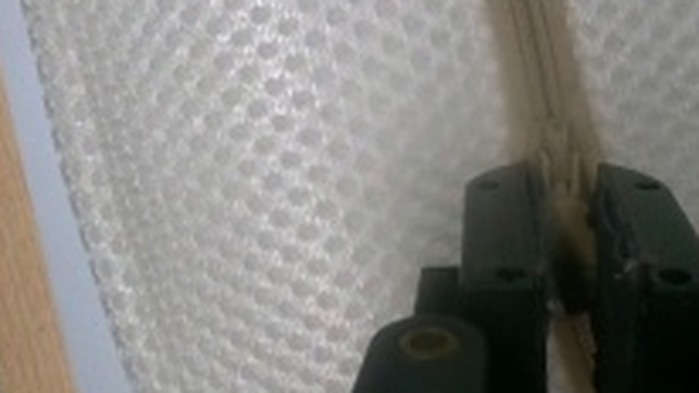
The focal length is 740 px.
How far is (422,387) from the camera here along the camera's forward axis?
6.5 cm

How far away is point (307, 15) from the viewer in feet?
0.427

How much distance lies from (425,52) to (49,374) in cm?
9.3

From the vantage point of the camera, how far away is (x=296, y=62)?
131mm

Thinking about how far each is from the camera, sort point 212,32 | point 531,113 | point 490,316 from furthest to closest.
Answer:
point 212,32, point 531,113, point 490,316

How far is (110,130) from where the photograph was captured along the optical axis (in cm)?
13.8

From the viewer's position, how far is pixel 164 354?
5.49 inches

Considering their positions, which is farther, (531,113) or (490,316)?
(531,113)

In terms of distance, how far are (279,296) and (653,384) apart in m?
0.076

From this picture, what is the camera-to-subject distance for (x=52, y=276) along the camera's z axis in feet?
0.486

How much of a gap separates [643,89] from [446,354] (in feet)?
0.234

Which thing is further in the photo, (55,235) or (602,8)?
(55,235)

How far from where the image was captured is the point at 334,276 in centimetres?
13.2

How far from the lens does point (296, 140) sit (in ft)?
0.431

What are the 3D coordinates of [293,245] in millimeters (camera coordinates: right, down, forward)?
(-9, 9, 133)

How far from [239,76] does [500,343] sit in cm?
7.5

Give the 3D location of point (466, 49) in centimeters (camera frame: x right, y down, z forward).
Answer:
(2.1, -2.6, 12.6)

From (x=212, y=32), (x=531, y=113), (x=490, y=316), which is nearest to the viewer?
(x=490, y=316)

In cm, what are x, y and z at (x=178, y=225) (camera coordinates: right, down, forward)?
(-2.9, 0.5, 13.7)

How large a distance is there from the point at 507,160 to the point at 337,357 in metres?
0.047

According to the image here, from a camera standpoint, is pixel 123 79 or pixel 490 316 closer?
pixel 490 316

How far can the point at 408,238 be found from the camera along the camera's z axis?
128mm
